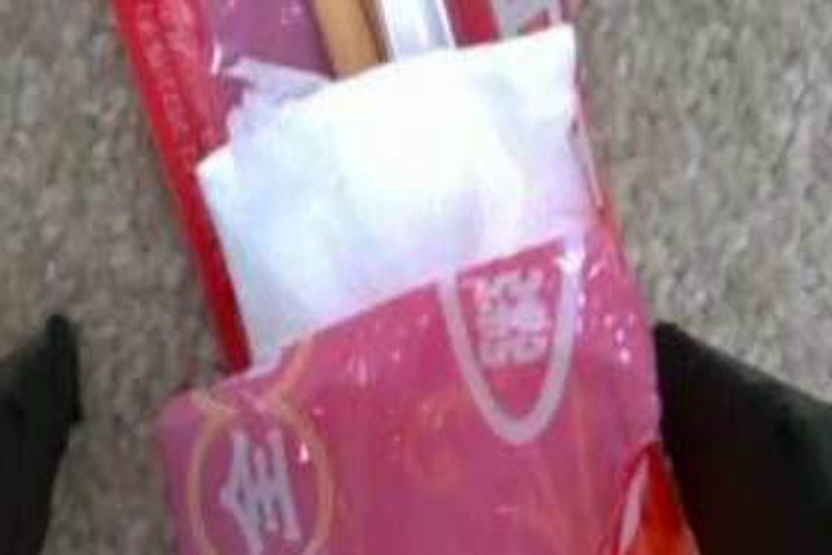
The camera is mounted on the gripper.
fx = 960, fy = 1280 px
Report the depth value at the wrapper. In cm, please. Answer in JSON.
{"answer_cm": 10.7}

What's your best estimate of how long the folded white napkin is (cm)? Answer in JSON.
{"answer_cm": 4.4}

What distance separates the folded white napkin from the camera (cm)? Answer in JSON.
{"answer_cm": 11.5}

